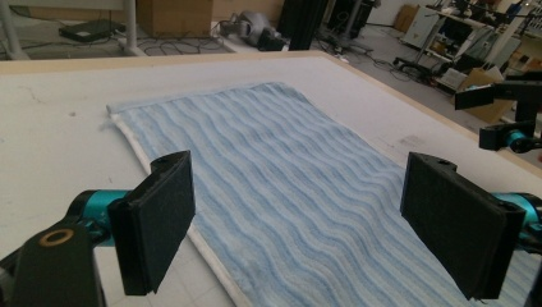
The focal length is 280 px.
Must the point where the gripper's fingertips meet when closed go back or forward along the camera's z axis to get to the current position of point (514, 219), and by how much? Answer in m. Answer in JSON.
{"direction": "back", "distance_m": 0.054}

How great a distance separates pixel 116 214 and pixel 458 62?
148.52 inches

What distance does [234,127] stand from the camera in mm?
321

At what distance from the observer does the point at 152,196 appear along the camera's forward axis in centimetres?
6.9

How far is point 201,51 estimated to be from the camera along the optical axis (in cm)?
216.5

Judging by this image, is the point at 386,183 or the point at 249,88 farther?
the point at 249,88

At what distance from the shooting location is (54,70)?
32.2cm

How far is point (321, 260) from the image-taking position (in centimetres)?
20.8

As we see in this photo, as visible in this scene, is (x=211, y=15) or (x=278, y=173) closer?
(x=278, y=173)

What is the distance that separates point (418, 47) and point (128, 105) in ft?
14.593

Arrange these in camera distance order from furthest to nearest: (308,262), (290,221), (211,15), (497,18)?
(497,18) > (211,15) > (290,221) > (308,262)

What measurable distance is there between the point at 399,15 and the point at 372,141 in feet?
16.508

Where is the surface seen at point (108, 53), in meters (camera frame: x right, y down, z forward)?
(-1.051, -0.647, 1.773)

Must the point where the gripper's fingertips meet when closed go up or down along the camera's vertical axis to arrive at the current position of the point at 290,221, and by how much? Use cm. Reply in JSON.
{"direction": "down", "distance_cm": 4.9}

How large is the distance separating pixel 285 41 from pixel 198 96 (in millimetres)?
2466

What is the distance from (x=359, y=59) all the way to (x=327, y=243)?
10.601 feet

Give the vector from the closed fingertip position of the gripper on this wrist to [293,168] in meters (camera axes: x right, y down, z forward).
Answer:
(0.013, 0.008, 0.175)

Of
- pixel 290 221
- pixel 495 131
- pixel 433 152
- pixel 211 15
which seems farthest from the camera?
pixel 211 15

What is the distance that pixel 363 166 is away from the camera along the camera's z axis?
1.070 ft

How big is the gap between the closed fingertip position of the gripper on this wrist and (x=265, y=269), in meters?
0.108

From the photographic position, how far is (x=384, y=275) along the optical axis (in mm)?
211

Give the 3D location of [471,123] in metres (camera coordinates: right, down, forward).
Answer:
(1.766, -0.266, 2.433)

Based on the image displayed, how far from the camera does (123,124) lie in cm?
27.6

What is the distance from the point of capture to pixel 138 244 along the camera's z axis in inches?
2.53

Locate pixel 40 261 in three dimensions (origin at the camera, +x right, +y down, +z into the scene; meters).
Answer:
(-0.044, 0.021, 0.052)

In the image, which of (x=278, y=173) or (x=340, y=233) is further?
(x=278, y=173)

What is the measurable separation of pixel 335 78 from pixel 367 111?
12.7cm
